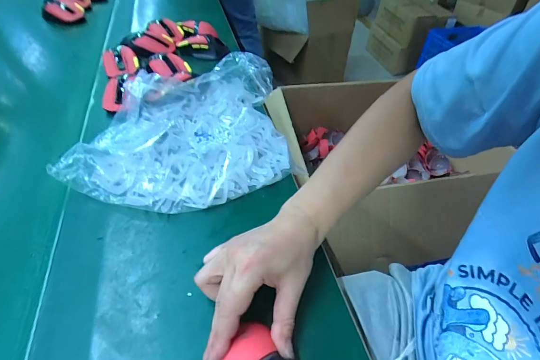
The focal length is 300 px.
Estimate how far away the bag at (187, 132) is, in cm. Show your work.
Endpoints: (47, 172), (268, 117)
Real size ≈ 36.8 cm
Apparent size = √((268 - 47)² + (172 - 117)²) = 228 px
Depth = focal length · real size / apparent size = 300 · 36.8 / 228 = 48.4 cm
